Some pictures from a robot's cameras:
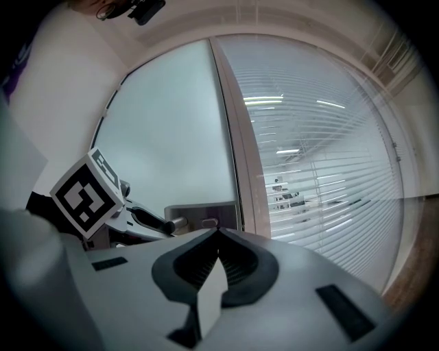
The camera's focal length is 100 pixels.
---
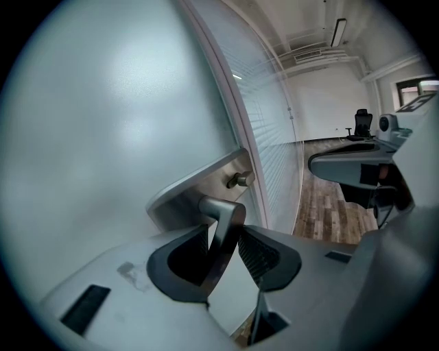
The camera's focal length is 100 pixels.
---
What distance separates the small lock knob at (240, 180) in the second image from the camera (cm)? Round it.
15

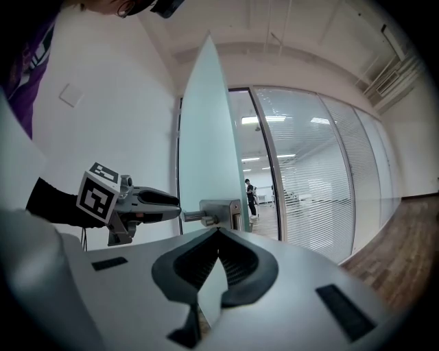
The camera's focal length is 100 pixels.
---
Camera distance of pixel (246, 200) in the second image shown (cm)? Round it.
24

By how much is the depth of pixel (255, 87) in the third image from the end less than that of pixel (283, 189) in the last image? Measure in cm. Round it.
52

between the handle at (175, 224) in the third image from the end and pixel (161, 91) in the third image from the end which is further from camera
pixel (161, 91) in the third image from the end

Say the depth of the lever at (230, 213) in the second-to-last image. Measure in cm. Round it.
9

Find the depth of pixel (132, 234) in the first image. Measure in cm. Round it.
10

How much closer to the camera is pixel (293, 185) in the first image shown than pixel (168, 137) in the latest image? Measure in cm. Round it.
74

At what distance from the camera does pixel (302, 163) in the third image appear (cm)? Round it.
84

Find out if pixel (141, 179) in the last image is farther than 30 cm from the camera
yes

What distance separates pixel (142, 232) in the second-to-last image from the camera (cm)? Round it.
10

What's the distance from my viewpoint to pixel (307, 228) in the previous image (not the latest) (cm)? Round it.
81

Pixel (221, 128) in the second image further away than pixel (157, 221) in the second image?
yes

